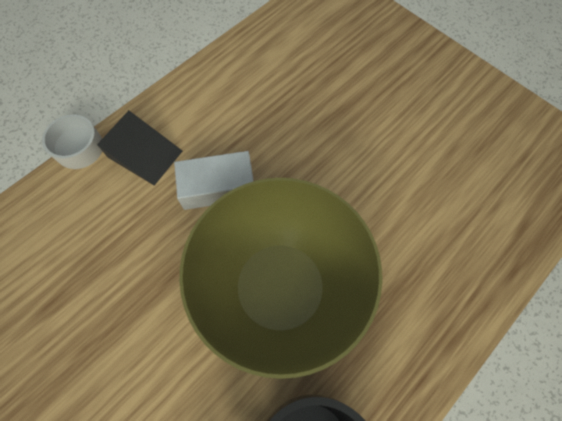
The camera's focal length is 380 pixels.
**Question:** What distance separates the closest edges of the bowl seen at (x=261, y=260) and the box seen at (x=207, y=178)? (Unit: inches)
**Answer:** 0.9 in

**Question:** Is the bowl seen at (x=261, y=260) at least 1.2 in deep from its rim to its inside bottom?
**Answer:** Yes

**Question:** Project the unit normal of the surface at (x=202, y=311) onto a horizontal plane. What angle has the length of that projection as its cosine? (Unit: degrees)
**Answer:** 20 degrees

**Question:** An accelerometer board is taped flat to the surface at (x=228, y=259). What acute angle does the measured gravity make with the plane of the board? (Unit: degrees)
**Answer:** 39 degrees

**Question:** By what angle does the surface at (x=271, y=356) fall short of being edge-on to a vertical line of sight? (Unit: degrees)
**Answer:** 31 degrees

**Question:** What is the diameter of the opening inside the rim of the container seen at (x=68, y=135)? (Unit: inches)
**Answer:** 1.6 in

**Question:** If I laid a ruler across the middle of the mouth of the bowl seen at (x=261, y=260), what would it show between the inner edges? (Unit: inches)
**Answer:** 5.2 in

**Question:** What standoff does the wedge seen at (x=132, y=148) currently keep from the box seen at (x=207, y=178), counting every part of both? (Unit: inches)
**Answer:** 0.6 in

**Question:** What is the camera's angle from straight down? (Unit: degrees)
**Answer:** 22 degrees

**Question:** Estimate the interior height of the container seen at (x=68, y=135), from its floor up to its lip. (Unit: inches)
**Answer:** 0.6 in

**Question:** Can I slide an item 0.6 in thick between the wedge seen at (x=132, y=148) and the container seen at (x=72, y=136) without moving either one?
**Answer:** No

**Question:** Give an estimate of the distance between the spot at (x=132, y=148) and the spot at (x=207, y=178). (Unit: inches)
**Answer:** 3.2 in

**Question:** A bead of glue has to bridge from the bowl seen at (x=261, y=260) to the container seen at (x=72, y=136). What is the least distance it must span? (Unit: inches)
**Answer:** 5.7 in

